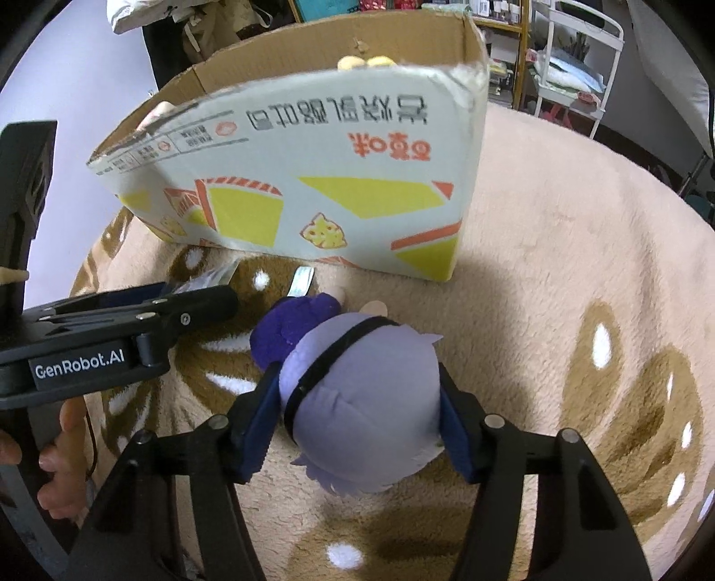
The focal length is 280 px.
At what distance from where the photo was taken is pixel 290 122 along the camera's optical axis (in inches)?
2.75

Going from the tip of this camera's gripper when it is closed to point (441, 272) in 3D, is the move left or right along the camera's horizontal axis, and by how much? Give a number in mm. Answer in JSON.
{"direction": "right", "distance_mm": 41}

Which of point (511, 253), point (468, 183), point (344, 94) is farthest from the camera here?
point (511, 253)

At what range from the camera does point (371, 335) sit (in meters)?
0.100

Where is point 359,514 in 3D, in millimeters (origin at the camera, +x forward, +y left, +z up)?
(109, -2, -112)

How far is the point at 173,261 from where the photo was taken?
190 millimetres

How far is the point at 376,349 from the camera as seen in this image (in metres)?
0.095

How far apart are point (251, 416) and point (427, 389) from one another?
2.36 inches

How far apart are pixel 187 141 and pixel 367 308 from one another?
4.57 inches

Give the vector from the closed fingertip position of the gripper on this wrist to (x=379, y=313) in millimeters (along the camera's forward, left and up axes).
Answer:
(8, -10, 28)

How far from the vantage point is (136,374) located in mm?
63

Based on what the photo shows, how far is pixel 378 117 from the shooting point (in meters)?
0.063

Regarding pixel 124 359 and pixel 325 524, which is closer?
pixel 124 359

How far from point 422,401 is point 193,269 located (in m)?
0.184

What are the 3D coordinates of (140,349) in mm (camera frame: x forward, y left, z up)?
(65, 67, -16)

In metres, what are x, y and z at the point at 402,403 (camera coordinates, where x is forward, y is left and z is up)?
(0.086, -0.015, -0.035)

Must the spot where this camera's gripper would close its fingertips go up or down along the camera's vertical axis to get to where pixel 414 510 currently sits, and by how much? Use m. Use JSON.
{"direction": "down", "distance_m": 0.071}

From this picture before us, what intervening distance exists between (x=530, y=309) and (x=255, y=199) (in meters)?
0.152

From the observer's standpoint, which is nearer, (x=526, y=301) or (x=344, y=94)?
(x=344, y=94)

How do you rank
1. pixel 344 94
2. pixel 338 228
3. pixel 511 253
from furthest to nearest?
pixel 511 253 > pixel 338 228 > pixel 344 94

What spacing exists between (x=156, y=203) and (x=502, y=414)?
0.779 feet

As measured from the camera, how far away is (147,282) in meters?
0.190

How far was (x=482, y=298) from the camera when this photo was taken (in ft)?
0.455

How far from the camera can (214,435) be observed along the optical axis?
0.214ft

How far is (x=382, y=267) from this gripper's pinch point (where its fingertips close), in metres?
0.055

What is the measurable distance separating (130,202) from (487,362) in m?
0.256

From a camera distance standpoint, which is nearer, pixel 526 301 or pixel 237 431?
pixel 237 431
